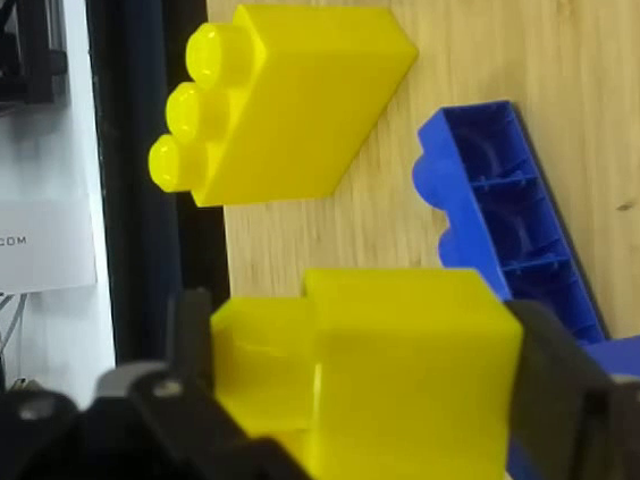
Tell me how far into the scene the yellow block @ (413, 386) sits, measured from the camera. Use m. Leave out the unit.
0.165

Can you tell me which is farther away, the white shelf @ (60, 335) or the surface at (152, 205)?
white shelf @ (60, 335)

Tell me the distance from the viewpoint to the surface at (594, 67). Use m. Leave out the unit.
0.307

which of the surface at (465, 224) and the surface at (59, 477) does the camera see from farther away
surface at (465, 224)

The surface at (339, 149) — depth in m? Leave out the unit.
0.416

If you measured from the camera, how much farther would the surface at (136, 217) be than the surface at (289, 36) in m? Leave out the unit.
0.313

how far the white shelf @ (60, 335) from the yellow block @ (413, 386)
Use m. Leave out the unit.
0.682

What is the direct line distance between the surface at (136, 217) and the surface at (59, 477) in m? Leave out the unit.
0.570

